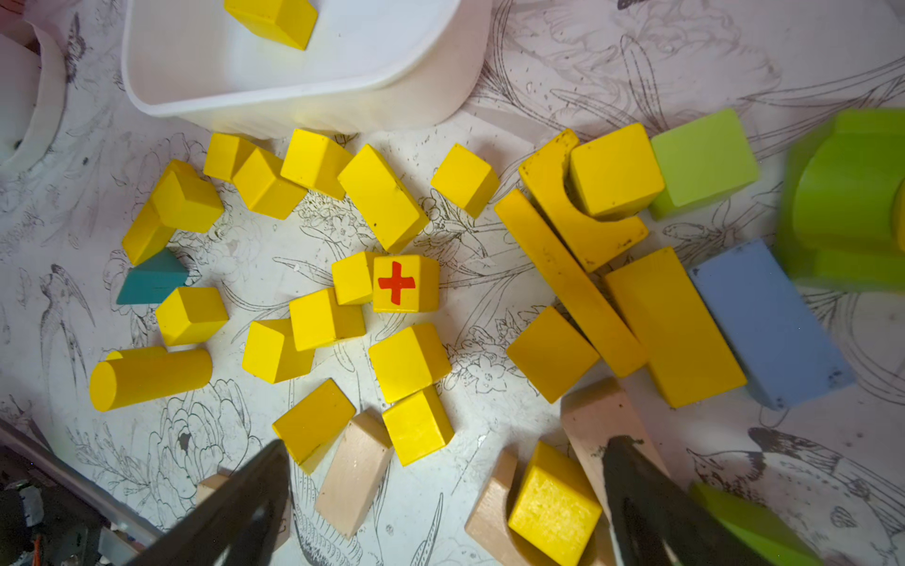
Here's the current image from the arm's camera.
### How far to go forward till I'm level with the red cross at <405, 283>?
8.7 centimetres or so.

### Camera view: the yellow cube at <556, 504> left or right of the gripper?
Right, that's it.

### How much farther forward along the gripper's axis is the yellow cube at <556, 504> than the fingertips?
2.0 centimetres from the fingertips.

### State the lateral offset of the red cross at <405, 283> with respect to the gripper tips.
Around 2.2 centimetres to the left.

